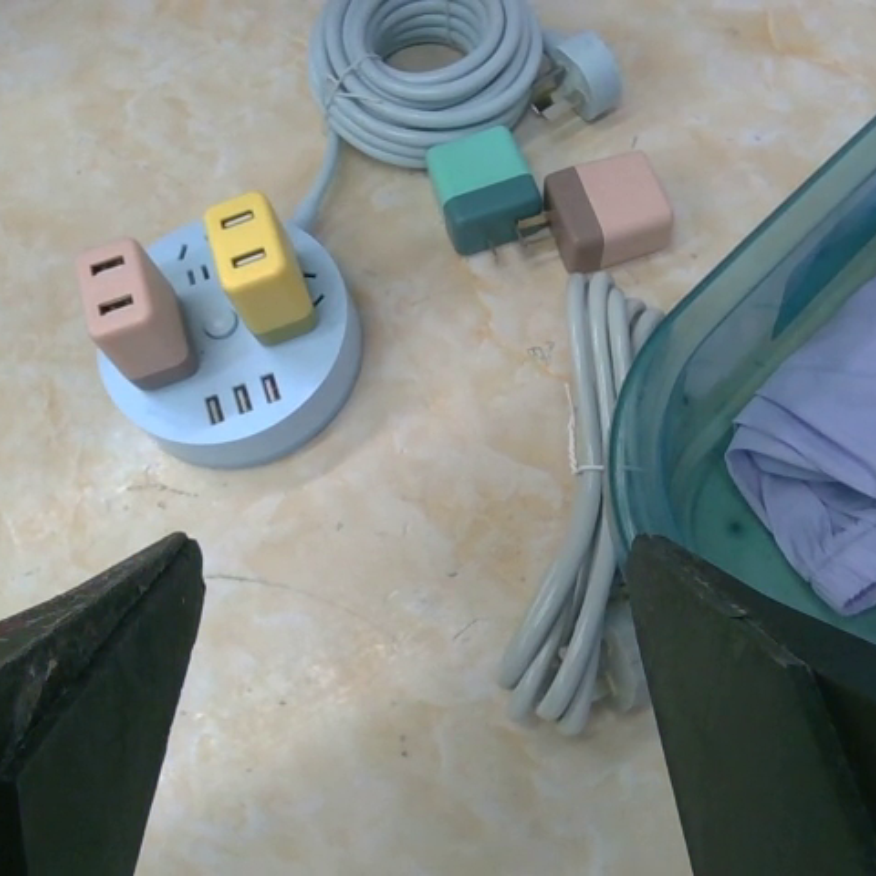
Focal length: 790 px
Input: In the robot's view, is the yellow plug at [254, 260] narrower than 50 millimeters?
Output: Yes.
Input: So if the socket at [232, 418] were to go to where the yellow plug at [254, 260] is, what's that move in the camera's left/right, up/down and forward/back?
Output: 15 millimeters to the right, 56 millimeters up, 29 millimeters back.
